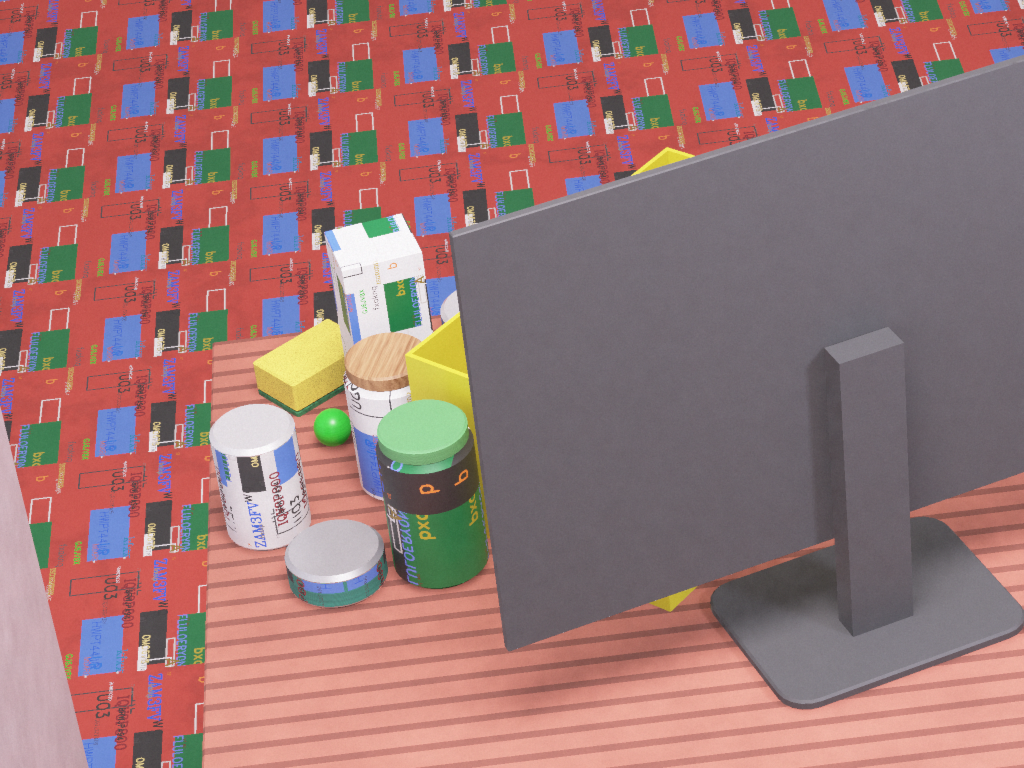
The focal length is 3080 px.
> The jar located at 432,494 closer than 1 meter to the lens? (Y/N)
N.
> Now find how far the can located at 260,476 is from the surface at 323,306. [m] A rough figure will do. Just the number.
1.8
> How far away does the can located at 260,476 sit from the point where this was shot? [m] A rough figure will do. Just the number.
2.6
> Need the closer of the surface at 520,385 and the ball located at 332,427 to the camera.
surface at 520,385
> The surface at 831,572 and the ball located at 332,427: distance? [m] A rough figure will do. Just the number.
0.5
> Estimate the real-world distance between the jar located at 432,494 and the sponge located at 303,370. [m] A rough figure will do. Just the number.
0.3
